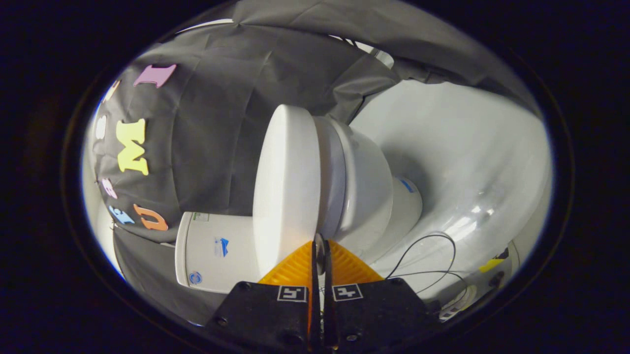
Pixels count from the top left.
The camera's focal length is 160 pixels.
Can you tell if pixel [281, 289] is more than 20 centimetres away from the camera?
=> No
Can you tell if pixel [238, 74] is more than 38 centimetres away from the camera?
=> Yes
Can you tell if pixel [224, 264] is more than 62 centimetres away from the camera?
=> No
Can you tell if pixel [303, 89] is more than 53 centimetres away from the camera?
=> Yes
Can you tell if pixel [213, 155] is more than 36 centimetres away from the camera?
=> Yes
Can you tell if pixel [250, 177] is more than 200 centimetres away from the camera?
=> No
